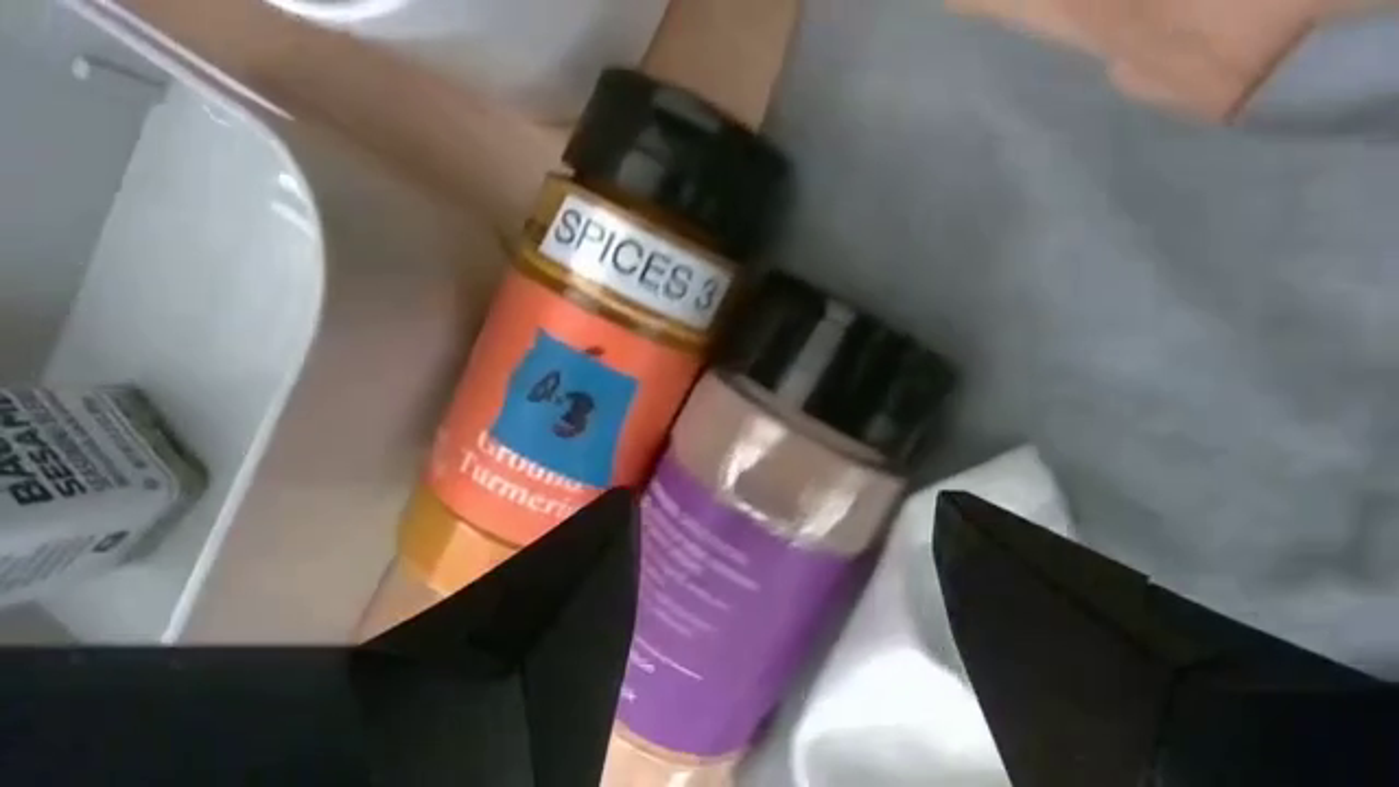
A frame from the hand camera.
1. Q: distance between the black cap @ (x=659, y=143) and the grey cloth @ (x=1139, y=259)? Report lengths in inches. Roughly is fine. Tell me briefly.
Around 4 inches.
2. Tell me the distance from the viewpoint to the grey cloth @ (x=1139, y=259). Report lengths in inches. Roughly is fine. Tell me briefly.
5 inches.
